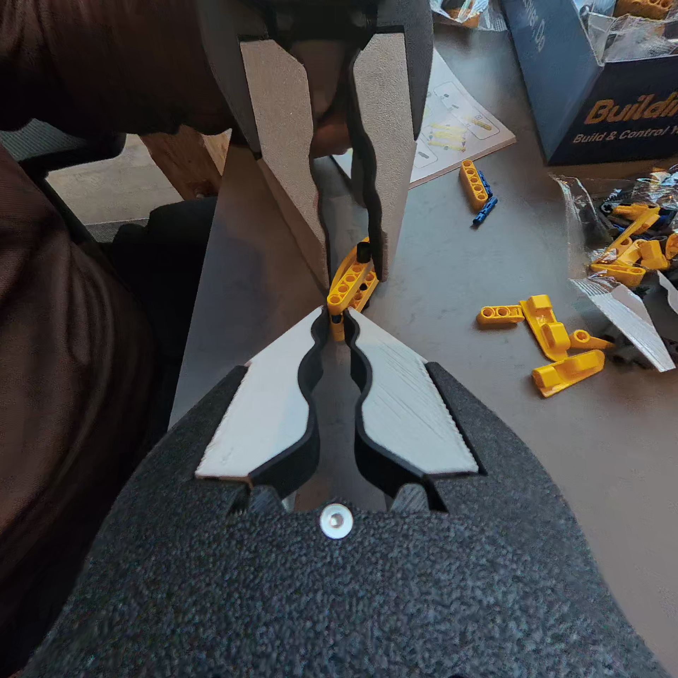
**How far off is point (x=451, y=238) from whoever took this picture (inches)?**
7.5 in

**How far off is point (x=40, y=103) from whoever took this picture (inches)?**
9.3 in

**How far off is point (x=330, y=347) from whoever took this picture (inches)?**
6.8 in

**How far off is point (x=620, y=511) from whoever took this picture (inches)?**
5.0 in

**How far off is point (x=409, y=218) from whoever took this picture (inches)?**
7.9 in

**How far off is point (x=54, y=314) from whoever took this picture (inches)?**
7.9 in

